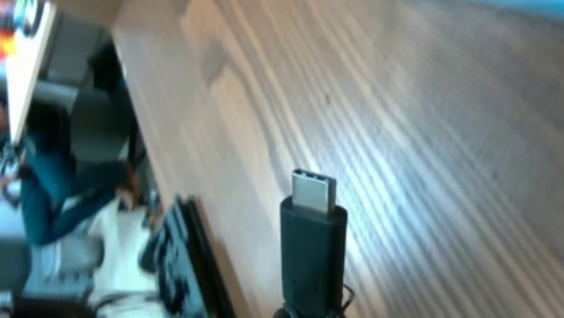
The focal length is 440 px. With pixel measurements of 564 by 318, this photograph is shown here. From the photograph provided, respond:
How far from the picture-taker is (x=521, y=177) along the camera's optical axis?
0.192 metres

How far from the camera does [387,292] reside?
244 mm

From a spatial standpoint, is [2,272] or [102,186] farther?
[2,272]

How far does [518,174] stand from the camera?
0.193 meters

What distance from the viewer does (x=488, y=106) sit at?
0.208 meters

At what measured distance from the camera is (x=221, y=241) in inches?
15.28

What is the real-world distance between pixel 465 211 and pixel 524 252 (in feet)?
0.108

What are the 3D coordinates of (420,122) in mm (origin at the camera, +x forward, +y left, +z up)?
(237, -77, 20)

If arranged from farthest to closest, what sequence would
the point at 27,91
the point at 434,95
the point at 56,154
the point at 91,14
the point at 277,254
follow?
the point at 56,154, the point at 27,91, the point at 91,14, the point at 277,254, the point at 434,95

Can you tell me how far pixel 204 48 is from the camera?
446 millimetres

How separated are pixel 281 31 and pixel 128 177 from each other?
7.225ft

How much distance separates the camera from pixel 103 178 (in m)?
2.278

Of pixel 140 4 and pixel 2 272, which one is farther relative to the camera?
pixel 2 272

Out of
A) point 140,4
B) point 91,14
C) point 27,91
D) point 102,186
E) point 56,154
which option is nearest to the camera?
point 140,4

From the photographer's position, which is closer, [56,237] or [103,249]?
[56,237]

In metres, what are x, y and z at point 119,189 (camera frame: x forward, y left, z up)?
(2.349, 0.840, -0.160)

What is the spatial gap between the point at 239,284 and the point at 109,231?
268.5 cm

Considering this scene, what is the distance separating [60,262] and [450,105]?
293.0 centimetres

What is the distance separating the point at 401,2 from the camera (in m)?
0.256

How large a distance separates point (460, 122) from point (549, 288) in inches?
3.44

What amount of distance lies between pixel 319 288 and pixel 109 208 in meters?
2.975

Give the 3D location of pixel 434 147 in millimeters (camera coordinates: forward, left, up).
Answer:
(229, -81, 6)

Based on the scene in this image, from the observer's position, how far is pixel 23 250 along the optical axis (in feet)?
9.017
